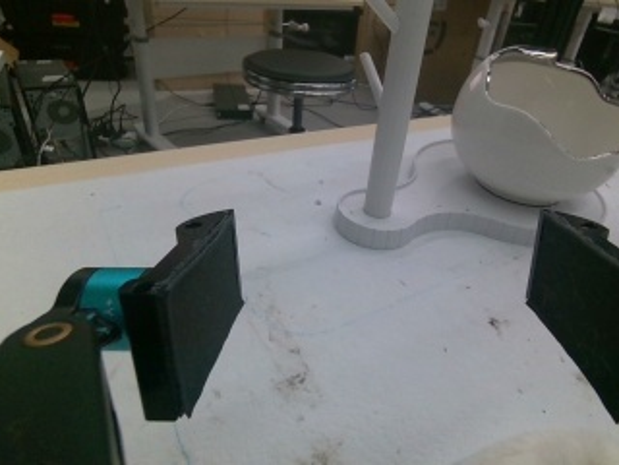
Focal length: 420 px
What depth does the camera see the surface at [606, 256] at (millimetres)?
74 mm.

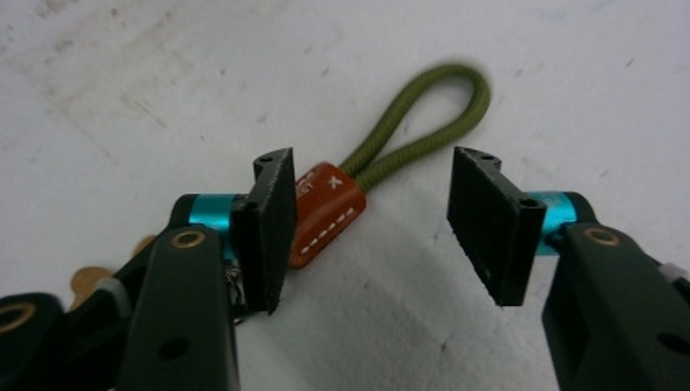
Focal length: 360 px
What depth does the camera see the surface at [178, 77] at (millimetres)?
151 mm.

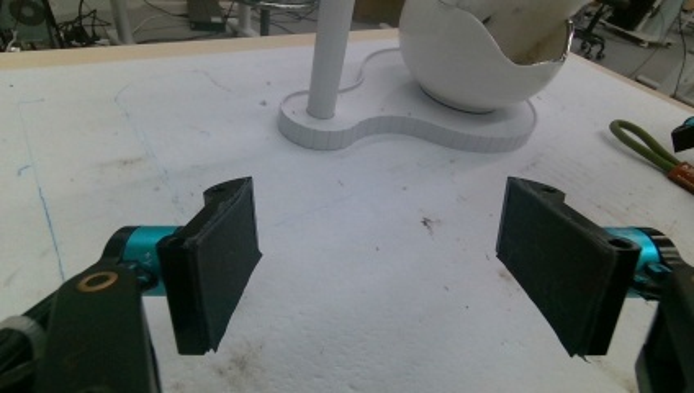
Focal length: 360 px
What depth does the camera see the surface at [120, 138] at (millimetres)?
219 mm.

